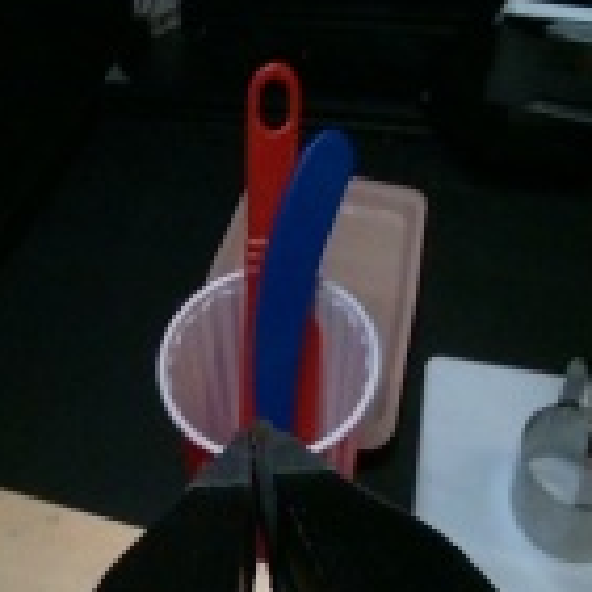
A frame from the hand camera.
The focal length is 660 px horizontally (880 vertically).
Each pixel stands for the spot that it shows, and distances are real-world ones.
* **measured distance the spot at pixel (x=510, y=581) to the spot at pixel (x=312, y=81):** 41.7 cm
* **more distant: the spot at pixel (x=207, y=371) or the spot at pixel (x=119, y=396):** The spot at pixel (x=119, y=396)
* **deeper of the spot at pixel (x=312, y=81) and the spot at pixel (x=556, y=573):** The spot at pixel (x=312, y=81)
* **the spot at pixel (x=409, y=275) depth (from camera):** 46.1 cm
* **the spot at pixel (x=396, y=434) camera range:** 39.1 cm
